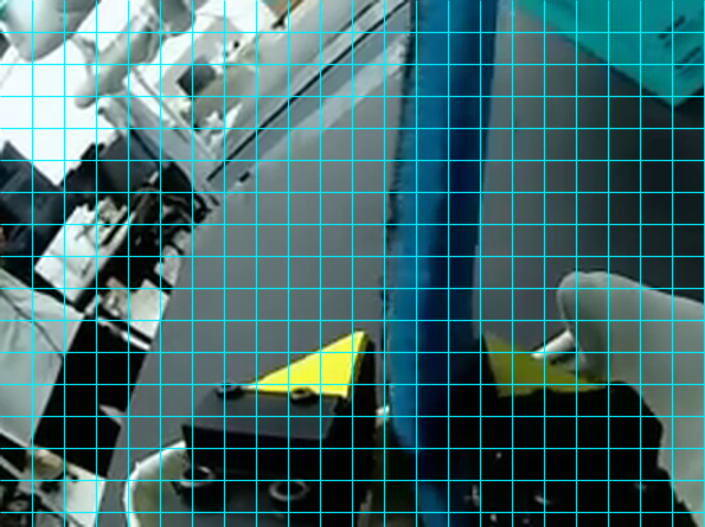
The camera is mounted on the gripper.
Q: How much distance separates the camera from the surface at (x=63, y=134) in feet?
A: 16.4ft
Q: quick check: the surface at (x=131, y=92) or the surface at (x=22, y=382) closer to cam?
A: the surface at (x=22, y=382)
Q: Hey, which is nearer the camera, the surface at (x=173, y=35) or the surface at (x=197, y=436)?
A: the surface at (x=197, y=436)
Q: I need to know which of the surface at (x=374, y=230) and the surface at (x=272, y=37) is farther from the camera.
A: the surface at (x=272, y=37)
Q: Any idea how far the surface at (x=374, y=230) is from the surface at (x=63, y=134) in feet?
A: 18.2ft
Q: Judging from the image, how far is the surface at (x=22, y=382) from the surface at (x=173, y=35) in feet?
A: 3.8ft
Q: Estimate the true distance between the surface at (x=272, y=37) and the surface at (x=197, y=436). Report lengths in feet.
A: 14.7ft
